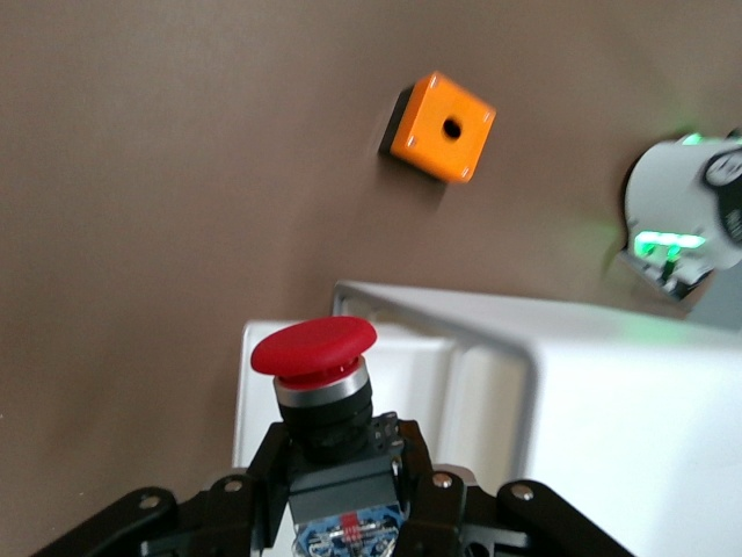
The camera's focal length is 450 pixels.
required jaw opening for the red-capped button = 38 mm
